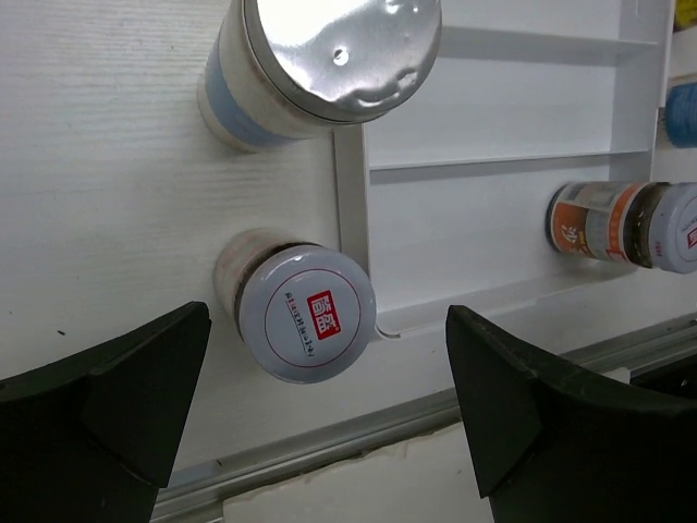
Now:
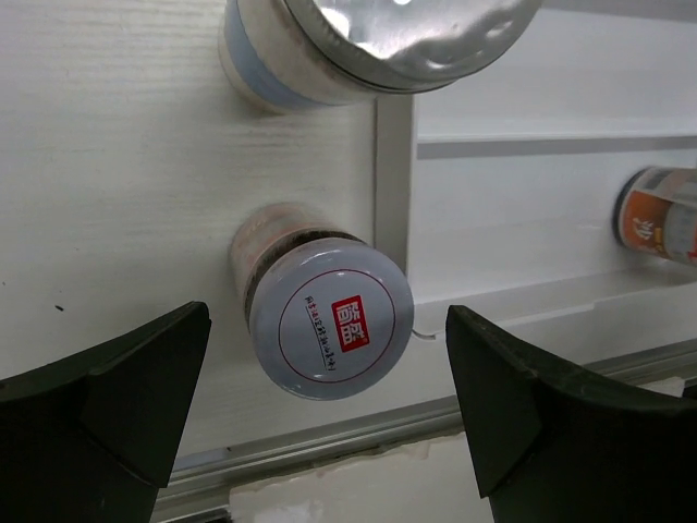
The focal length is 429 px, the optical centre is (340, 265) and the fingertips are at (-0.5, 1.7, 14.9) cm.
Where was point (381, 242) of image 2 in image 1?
[346, 257]
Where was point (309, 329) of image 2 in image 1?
[290, 321]
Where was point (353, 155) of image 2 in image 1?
[317, 183]
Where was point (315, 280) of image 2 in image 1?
[292, 279]
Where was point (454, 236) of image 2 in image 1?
[410, 250]
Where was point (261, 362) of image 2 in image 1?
[252, 352]
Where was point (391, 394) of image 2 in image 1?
[367, 398]
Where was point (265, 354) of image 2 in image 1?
[254, 345]
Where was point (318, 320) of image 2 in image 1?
[297, 312]
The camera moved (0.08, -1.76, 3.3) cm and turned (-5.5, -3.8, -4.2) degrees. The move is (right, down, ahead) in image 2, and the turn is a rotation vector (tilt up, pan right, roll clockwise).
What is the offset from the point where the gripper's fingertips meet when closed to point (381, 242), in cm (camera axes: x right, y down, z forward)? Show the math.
In image 1: (346, 257)
Lens distortion: small
Without the rotation = (346, 257) rotated by (5.5, 3.8, 4.2) degrees = (377, 217)
Shift in y = 217 − 242 = -25 px
Pixels from centre = 217 − 265 = -48 px
Depth = (focal length × move down − pixels from centre × move ahead) / shift = (429 × (-1.76) − (-48) × 3.3) / (-25) = (-755.04 − (-158.4)) / (-25) = -596.64 / (-25) = 23.9 cm
Right of the camera = (x − centre x) × depth / focal length = (381 − 340) × 23.9 / 429 = 2.3 cm
Down from the camera = (y − centre y) × depth / focal length = (242 − 265) × 23.9 / 429 = -1.3 cm
From the fingertips = (right, down, depth) − fingertips = (2.3, -1.3, 23.9) − (-0.5, 1.7, 14.9) = (2.8, -3.0, 9.0) cm
If I closed now, would that point be between the fingertips? no
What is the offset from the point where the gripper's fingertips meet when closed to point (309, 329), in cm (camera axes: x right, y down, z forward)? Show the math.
In image 1: (290, 321)
Lens distortion: small
Without the rotation = (290, 321) rotated by (5.5, 3.8, 4.2) degrees = (317, 277)
Shift in y = 277 − 329 = -52 px
Pixels from centre = 277 − 265 = 12 px
Depth = (focal length × move down − pixels from centre × move ahead) / shift = (429 × (-1.76) − 12 × 3.3) / (-52) = (-755.04 − 39.6) / (-52) = -794.64 / (-52) = 15.3 cm
Right of the camera = (x − centre x) × depth / focal length = (309 − 340) × 15.3 / 429 = -1.1 cm
Down from the camera = (y − centre y) × depth / focal length = (329 − 265) × 15.3 / 429 = 2.3 cm
From the fingertips = (right, down, depth) − fingertips = (-1.1, 2.3, 15.3) − (-0.5, 1.7, 14.9) = (-0.6, 0.6, 0.4) cm
If I closed now, would that point be between the fingertips? yes
